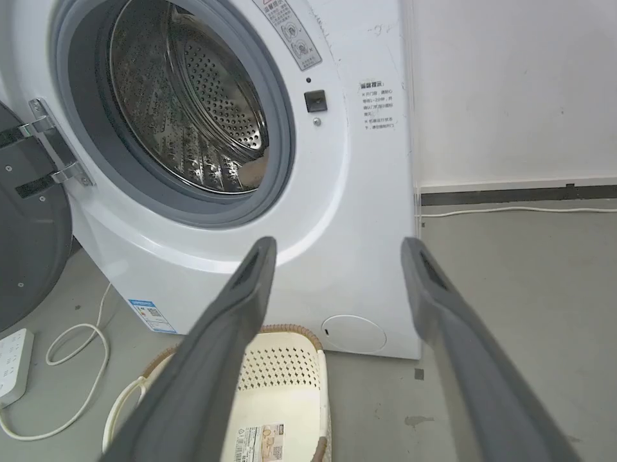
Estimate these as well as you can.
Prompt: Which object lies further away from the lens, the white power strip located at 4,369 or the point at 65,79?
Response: the white power strip located at 4,369

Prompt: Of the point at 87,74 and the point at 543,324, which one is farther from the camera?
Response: the point at 543,324

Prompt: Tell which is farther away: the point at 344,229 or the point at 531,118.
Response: the point at 531,118

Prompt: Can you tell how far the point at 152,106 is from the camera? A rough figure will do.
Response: approx. 0.63 metres

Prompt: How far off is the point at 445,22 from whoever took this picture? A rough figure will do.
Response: approx. 0.66 metres

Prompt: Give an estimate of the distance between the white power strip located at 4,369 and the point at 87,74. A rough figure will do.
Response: approx. 0.76 metres

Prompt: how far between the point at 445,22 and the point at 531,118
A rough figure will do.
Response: approx. 0.31 metres

